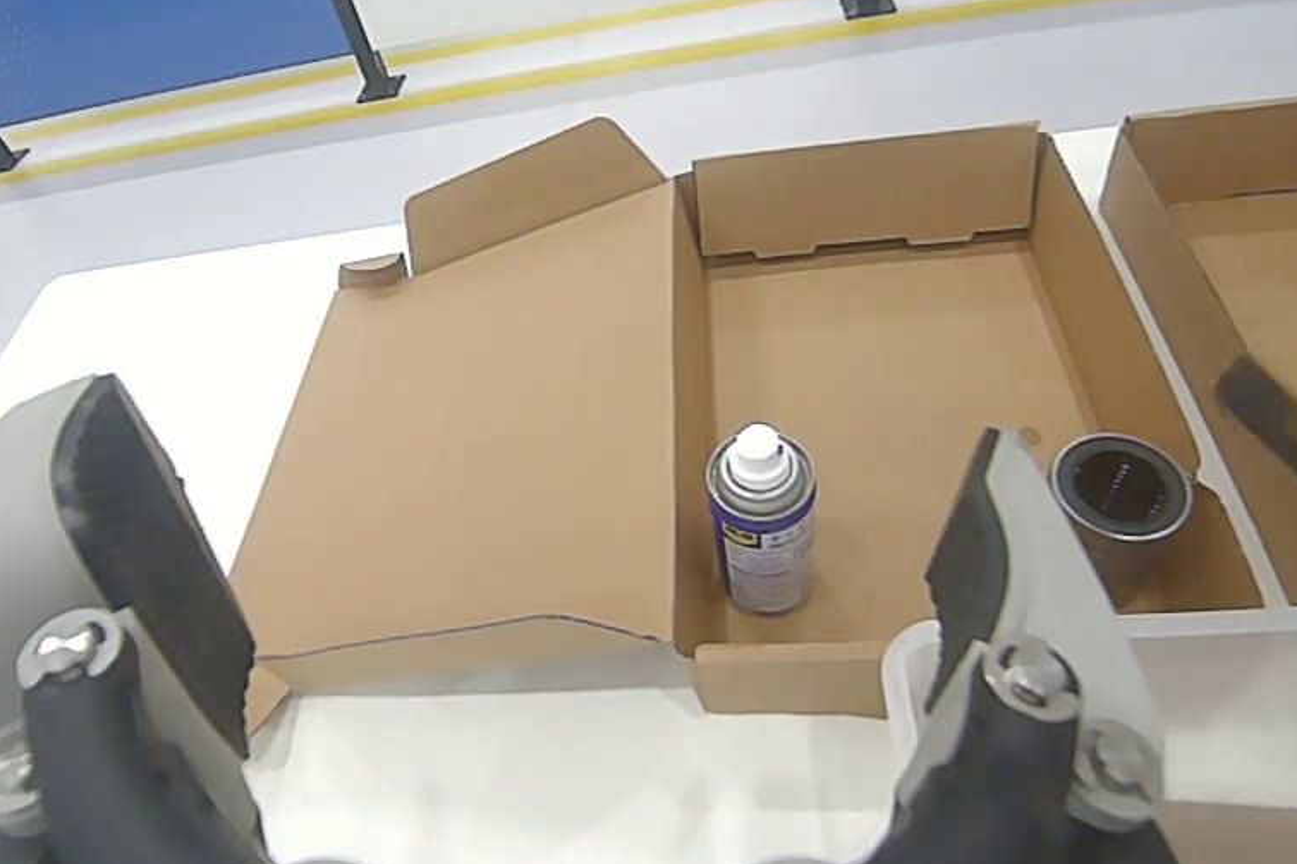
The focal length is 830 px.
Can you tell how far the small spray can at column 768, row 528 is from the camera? Maybe 32.8 cm.
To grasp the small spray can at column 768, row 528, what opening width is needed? Just about 4.3 cm.
